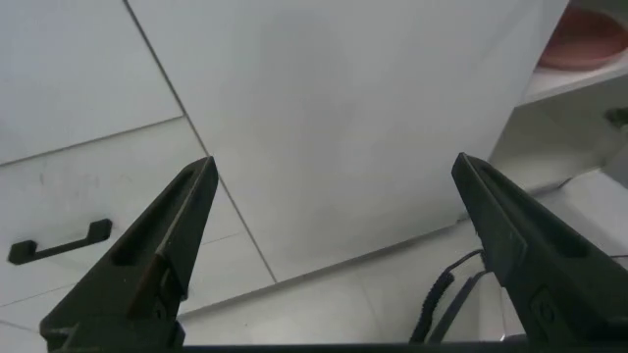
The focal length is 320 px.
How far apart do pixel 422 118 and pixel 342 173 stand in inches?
4.36

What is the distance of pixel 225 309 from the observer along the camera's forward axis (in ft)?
2.334

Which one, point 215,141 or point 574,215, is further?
point 574,215

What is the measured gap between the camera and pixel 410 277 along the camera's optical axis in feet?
2.345

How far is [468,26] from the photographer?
0.278m

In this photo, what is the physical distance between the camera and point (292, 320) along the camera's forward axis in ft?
2.245

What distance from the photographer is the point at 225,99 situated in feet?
0.854

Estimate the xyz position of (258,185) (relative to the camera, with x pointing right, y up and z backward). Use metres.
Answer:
(-0.062, -0.005, -0.362)

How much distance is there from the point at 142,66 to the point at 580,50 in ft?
1.890

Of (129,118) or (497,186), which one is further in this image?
(129,118)

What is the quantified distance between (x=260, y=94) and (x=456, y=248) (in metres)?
0.653

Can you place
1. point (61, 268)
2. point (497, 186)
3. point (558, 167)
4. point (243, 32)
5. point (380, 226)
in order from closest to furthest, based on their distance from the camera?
point (497, 186)
point (243, 32)
point (61, 268)
point (380, 226)
point (558, 167)

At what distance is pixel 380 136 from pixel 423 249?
481 mm

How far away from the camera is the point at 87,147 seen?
0.259 metres

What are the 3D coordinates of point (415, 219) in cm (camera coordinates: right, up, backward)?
(18.6, -6.9, -58.2)

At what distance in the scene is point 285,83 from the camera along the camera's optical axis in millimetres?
267

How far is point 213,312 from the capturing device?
0.709 metres
